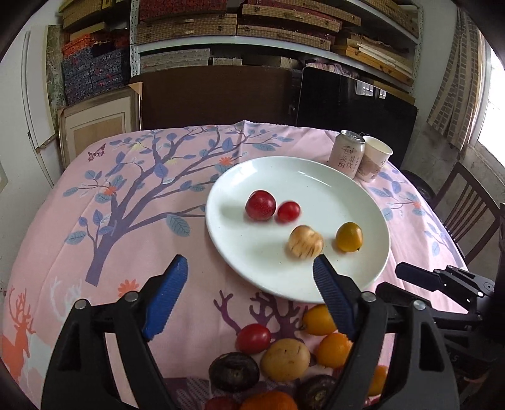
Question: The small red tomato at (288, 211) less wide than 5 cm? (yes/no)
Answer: Yes

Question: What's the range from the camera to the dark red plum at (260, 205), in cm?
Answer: ~23.7 cm

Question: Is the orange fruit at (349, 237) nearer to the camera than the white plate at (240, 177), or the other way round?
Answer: The orange fruit

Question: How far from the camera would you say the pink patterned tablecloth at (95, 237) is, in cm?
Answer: ~21.2 cm

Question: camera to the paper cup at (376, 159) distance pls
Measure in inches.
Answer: ~12.5 in

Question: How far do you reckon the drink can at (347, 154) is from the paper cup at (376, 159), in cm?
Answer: ~6.9 cm

